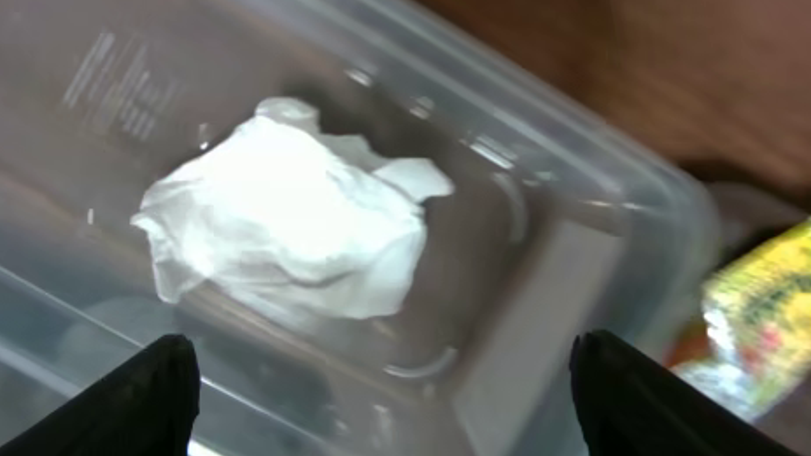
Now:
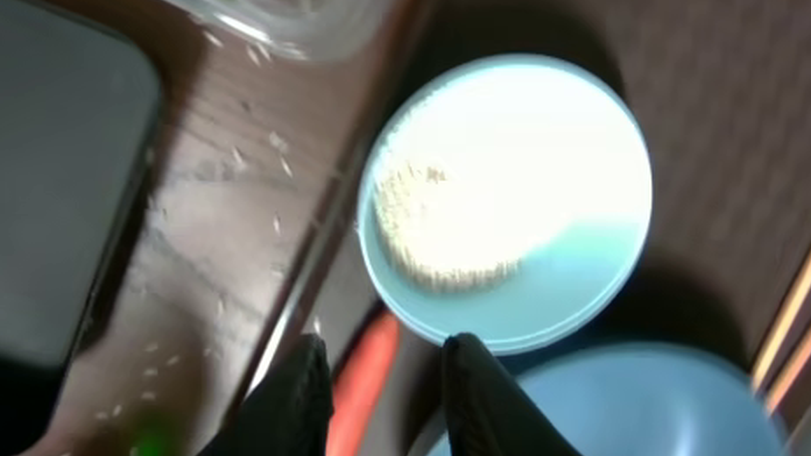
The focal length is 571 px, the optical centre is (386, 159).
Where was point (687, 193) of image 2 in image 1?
out of view
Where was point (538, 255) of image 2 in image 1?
out of view
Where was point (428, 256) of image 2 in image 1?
out of view
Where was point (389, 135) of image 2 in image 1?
out of view
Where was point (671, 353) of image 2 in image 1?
out of view
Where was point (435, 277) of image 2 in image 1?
out of view
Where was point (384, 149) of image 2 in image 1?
out of view
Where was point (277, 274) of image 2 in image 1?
out of view
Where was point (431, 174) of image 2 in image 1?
out of view
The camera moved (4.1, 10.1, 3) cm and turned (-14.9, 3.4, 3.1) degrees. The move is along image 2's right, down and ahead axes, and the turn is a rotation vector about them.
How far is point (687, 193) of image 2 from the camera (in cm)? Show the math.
Same point in image 1: out of view, so can't triangulate
Depth by eye ~ 28.5 cm
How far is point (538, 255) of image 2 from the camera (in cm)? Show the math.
Same point in image 1: out of view, so can't triangulate
Depth by eye ~ 27.3 cm
